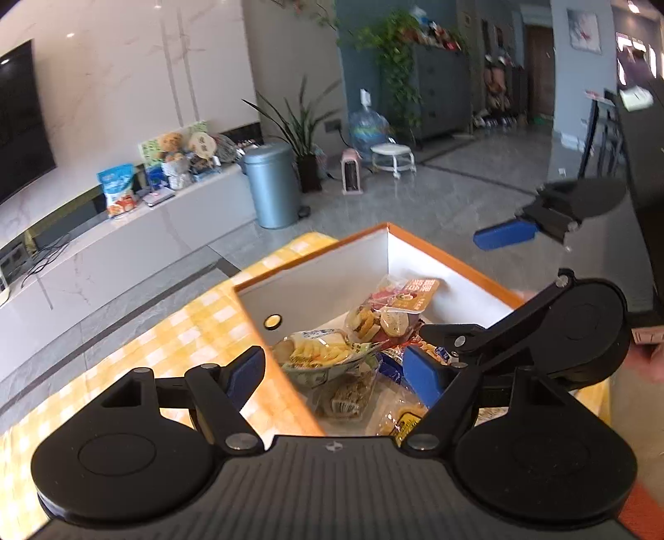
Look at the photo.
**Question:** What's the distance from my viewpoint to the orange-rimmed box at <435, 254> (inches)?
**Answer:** Approximately 12.9 inches.

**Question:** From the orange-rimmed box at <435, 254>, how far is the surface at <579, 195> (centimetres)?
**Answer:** approx 20.2 centimetres

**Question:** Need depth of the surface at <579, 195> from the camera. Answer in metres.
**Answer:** Estimated at 0.128 metres.

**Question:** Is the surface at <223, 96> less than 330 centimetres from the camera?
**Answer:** yep

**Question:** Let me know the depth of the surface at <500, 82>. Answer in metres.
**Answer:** That's 3.465 metres.

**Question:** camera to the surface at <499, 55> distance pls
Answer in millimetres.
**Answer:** I'd say 3417 millimetres.

